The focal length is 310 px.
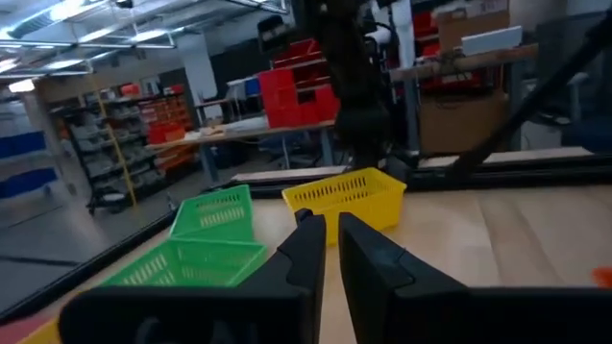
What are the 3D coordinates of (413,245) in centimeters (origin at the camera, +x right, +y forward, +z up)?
(13.3, 38.3, -9.1)

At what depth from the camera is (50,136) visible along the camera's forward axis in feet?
11.24

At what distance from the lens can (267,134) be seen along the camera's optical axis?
6.785ft

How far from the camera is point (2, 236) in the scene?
3.07 m

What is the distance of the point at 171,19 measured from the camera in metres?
3.77

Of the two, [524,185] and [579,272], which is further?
[524,185]

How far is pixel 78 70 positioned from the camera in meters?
3.66

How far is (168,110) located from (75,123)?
85.3 centimetres

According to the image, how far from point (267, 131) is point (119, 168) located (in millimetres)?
1988

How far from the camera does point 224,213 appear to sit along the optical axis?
0.53m

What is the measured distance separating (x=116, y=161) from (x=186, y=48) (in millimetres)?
1660

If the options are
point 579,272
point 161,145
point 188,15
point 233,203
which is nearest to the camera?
point 579,272

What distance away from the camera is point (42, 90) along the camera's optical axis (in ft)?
11.14

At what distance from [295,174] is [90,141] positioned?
3.16m

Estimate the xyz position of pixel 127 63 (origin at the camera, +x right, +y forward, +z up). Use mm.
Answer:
(-2136, 3712, 1292)

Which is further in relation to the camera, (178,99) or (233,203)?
(178,99)

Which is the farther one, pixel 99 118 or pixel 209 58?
pixel 209 58

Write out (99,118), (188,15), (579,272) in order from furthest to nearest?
(188,15) > (99,118) > (579,272)

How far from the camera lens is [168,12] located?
3733mm

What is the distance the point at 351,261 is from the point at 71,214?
13.741 feet

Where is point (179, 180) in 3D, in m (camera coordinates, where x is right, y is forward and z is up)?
(-1.455, 3.571, -0.094)

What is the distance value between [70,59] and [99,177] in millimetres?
1582

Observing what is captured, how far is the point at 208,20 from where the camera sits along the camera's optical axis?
3823 mm
